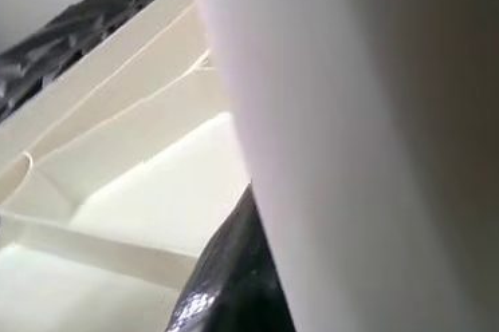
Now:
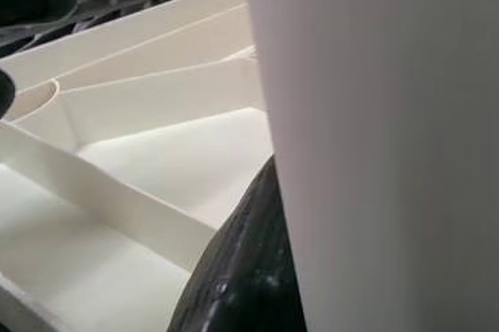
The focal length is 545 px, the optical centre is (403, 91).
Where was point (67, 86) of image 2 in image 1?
[41, 153]
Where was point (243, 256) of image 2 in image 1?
on the gripper
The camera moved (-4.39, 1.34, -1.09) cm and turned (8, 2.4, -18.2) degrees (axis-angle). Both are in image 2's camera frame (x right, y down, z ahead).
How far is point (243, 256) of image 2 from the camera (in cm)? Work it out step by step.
Same point in image 1: it moves with the camera, so can't triangulate
Depth by eye ≈ 6.0 cm
